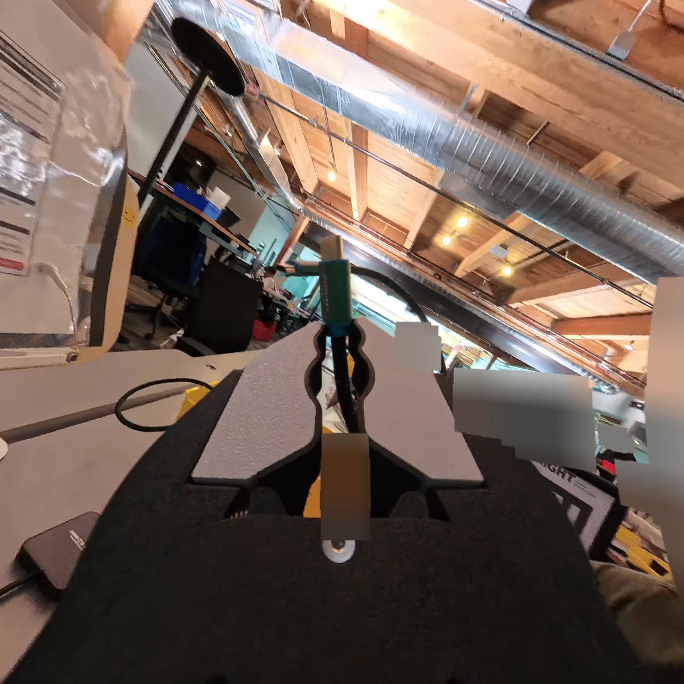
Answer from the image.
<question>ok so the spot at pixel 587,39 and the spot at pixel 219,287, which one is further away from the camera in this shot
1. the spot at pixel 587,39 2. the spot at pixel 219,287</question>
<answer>1. the spot at pixel 587,39</answer>
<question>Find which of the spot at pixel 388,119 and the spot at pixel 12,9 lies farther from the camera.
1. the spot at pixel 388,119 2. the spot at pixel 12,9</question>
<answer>1. the spot at pixel 388,119</answer>
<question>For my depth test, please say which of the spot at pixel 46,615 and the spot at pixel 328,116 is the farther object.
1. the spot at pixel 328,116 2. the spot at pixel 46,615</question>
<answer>1. the spot at pixel 328,116</answer>
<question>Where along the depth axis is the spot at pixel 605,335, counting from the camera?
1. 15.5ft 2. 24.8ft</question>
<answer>1. 15.5ft</answer>
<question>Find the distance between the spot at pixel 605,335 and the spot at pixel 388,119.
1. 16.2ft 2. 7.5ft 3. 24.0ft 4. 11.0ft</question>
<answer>1. 16.2ft</answer>
